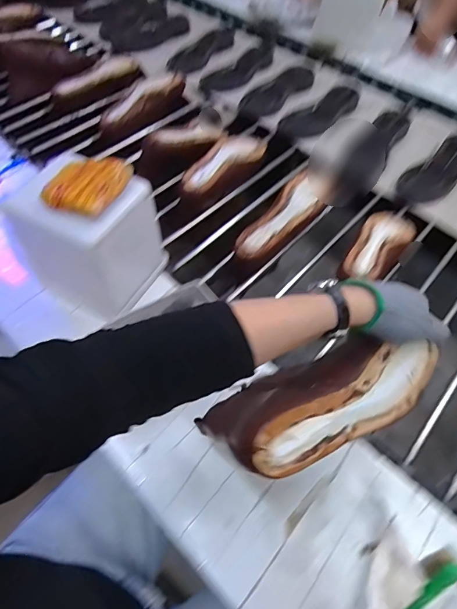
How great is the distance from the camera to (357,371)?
38.6 cm

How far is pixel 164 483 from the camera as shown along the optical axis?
1.569 ft

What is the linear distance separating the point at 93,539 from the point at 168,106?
90.9 cm

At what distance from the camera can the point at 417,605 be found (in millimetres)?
298

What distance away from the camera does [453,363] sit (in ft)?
2.14

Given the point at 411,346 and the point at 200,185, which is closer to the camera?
the point at 411,346

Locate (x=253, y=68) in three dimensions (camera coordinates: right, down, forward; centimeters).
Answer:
(6.8, -64.7, 111.1)

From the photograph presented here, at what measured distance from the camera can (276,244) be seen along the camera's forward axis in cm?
68.9

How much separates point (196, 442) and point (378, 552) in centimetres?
23.1

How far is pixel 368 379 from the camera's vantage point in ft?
1.27

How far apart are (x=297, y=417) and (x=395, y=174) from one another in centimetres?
70.7

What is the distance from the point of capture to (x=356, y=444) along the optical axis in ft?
1.66

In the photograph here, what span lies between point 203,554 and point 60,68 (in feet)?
3.81

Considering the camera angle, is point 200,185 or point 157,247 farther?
point 200,185

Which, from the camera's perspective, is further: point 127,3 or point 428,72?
point 127,3

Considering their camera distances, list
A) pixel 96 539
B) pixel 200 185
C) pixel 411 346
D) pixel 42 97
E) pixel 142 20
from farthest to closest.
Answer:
pixel 142 20 > pixel 42 97 > pixel 200 185 > pixel 96 539 > pixel 411 346

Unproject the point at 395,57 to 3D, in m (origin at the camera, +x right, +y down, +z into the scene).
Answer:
(0.463, -0.687, 1.125)

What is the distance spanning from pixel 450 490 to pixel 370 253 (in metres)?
0.35

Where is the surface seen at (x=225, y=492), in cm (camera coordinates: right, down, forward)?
(-0.4, 21.9, 47.1)

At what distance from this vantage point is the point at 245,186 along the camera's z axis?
846 mm

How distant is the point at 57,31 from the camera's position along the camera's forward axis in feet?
4.53

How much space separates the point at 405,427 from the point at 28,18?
158.1 centimetres

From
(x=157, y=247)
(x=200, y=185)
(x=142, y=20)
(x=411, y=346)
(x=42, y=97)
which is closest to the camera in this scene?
(x=411, y=346)
